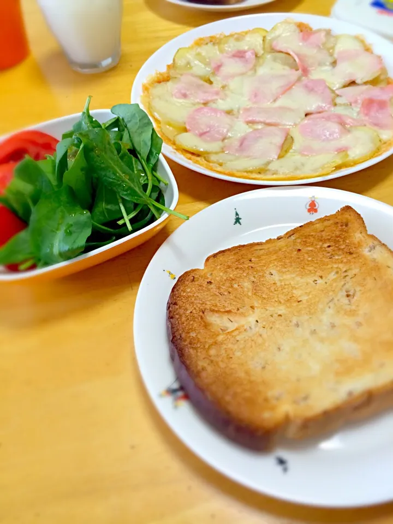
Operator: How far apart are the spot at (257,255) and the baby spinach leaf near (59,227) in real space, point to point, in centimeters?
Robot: 13.8 centimeters
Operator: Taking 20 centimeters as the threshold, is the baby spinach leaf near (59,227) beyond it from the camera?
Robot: Yes
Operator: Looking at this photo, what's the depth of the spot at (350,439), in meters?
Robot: 0.356 meters
